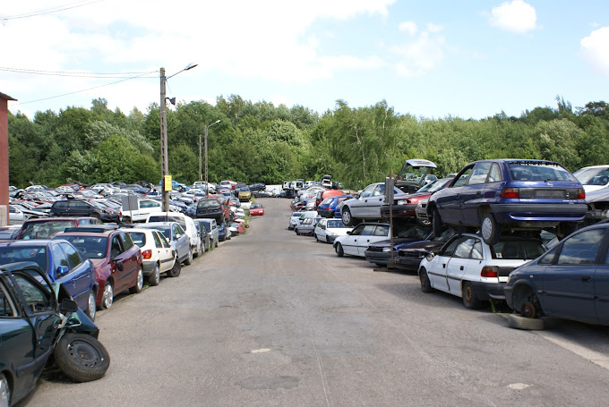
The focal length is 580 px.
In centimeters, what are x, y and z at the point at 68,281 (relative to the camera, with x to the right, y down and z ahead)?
(-365, 120, 896)

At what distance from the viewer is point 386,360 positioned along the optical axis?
712cm

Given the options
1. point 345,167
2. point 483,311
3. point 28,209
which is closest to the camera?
point 483,311

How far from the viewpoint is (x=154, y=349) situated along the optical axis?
802 cm

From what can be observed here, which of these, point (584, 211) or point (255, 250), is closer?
point (584, 211)

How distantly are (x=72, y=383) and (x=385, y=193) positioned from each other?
13.8 meters

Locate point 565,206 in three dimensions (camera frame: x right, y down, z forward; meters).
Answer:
(4.85, 0.05, 10.76)

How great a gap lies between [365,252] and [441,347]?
1144 cm

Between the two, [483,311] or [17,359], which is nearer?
[17,359]

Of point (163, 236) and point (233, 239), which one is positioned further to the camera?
point (233, 239)

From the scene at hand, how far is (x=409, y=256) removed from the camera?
1681cm

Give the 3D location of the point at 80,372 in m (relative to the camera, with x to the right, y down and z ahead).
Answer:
(-2.45, 1.85, 6.33)

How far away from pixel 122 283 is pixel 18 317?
7.20 meters

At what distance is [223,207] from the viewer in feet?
129

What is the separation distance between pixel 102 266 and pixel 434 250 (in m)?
9.08

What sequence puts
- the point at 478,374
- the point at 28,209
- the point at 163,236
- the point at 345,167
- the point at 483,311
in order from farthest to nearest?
the point at 345,167
the point at 28,209
the point at 163,236
the point at 483,311
the point at 478,374

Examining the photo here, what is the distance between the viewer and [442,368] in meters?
6.72

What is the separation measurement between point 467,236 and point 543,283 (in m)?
3.07

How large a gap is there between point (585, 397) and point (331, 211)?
33.3 metres

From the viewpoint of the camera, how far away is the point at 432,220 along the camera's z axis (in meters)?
15.8

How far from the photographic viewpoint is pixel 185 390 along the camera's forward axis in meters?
6.06

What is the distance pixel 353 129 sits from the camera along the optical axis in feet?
214

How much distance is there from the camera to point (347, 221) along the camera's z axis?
25.2 m
